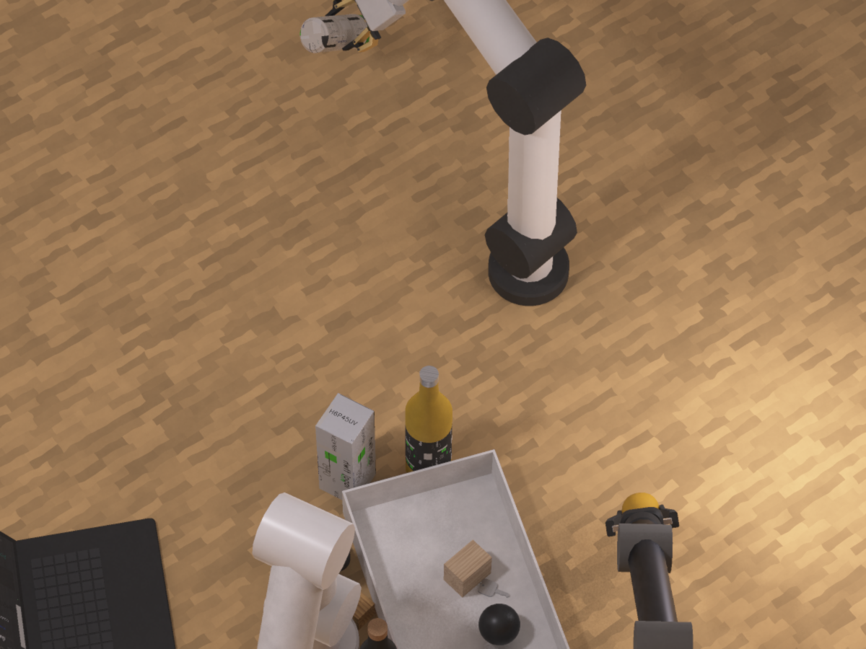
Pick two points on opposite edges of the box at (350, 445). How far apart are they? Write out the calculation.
Real span ≈ 9.7 cm
Endpoints: (316, 447), (374, 445)
Span in the image = sqrt((374 - 316)^2 + (447 - 445)^2) = 58 px
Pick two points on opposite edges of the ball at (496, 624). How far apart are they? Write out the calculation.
Real span ≈ 6.5 cm
Endpoints: (478, 624), (519, 624)
Span in the image = 519 - 478 = 41 px
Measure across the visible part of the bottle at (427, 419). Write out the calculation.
Real span ≈ 7.5 cm
Endpoints: (405, 419), (452, 419)
Span in the image = 452 - 405 = 47 px
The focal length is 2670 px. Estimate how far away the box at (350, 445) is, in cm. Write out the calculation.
Distance from the camera = focal length * real span / span in the image = 2670 * 9.7 / 58 = 446.5 cm
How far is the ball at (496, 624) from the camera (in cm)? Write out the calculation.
Distance from the camera = focal length * real span / span in the image = 2670 * 6.5 / 41 = 423.3 cm
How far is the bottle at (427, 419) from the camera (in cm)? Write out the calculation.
Distance from the camera = focal length * real span / span in the image = 2670 * 7.5 / 47 = 426.1 cm
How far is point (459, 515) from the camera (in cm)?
437.7
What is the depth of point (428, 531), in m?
4.361
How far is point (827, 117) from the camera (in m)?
4.819
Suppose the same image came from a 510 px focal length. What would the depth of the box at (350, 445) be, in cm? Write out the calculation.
Distance from the camera = focal length * real span / span in the image = 510 * 9.7 / 58 = 85.3 cm
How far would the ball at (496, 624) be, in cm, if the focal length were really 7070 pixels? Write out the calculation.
Distance from the camera = focal length * real span / span in the image = 7070 * 6.5 / 41 = 1120.9 cm
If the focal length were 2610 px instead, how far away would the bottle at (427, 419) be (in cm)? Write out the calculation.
Distance from the camera = focal length * real span / span in the image = 2610 * 7.5 / 47 = 416.5 cm
